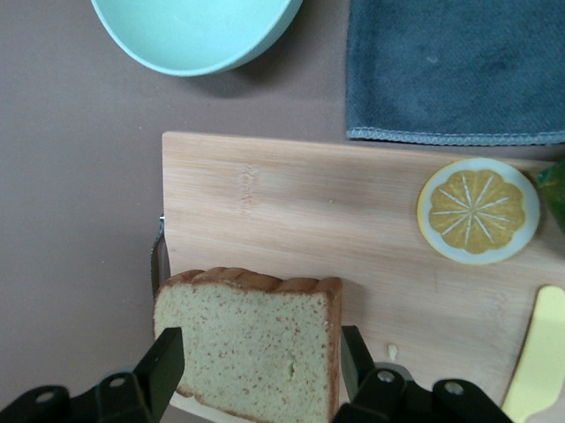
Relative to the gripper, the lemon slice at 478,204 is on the right.
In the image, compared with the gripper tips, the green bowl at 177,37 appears higher.
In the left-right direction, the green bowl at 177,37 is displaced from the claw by 5 cm to the left.
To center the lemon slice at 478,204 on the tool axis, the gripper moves 11 cm to the right and 6 cm up.
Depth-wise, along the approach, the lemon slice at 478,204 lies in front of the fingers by 2 cm.
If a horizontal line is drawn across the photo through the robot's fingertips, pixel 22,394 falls below it.
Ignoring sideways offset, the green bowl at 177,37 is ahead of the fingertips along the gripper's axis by 6 cm.
